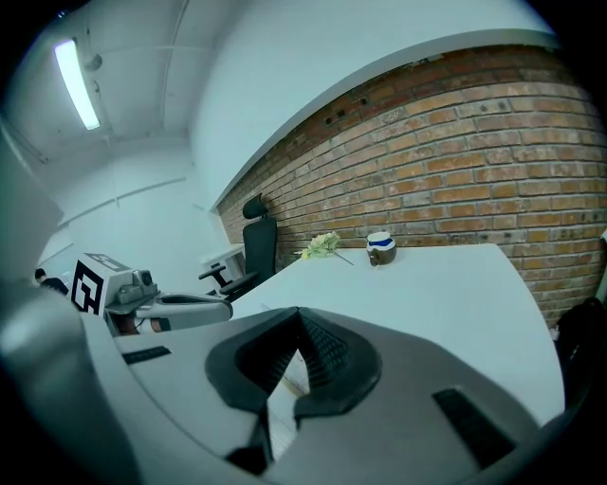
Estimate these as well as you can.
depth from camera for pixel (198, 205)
The depth is 85 in.
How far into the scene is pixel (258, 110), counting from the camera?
Approximately 27 in.
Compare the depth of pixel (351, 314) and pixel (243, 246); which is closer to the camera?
It's pixel (351, 314).
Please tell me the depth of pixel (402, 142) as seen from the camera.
It's about 17 in away.
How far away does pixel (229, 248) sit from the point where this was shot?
That's 76 in.
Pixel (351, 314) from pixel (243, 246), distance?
It's about 70 in.
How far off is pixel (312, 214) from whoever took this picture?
Close to 35 in.
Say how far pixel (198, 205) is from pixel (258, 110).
Roughly 84 in.
